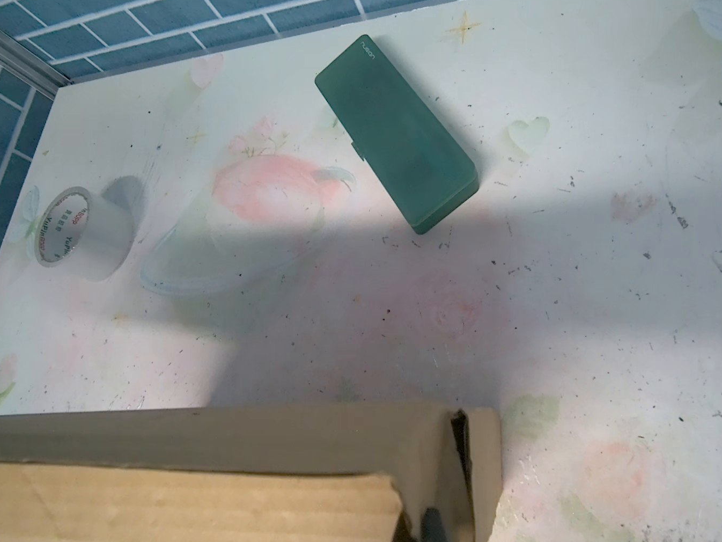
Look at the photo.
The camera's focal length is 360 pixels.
Which way the cardboard @ (258,498) moves to reach the dark green block @ (426,172), left or right in the image: right.
Distance to the camera of the white tape roll, compared with the cardboard @ (258,498): farther.
Left/right direction to push the dark green block @ (426,172) to the white tape roll: left.
the dark green block @ (426,172) is the destination; in depth from the camera, the cardboard @ (258,498) goes farther
In image terms, the vertical direction the white tape roll must move to reach the cardboard @ (258,498) is down.
